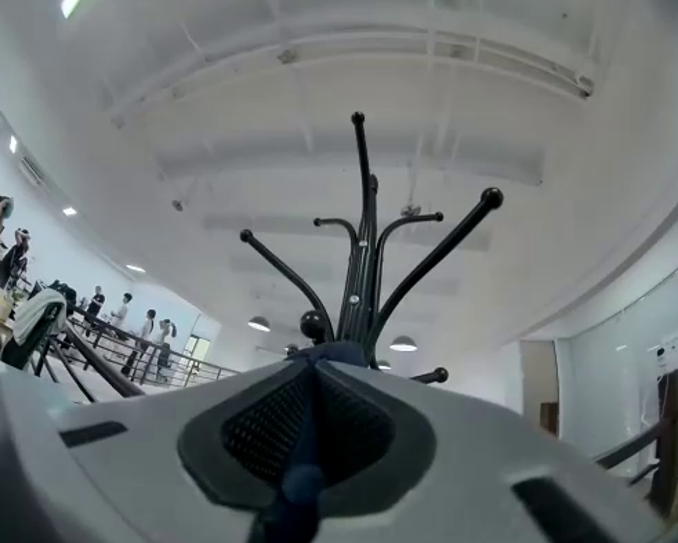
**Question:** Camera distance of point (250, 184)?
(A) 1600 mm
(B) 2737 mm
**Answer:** (B) 2737 mm

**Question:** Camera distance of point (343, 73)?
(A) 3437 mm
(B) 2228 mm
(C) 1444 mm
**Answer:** (C) 1444 mm

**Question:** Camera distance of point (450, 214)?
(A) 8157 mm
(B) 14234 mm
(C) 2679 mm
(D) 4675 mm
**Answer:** (C) 2679 mm

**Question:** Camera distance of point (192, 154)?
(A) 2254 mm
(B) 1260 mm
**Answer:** (A) 2254 mm

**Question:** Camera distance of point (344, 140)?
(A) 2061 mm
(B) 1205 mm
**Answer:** (A) 2061 mm

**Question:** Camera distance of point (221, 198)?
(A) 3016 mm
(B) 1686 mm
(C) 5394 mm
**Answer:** (A) 3016 mm

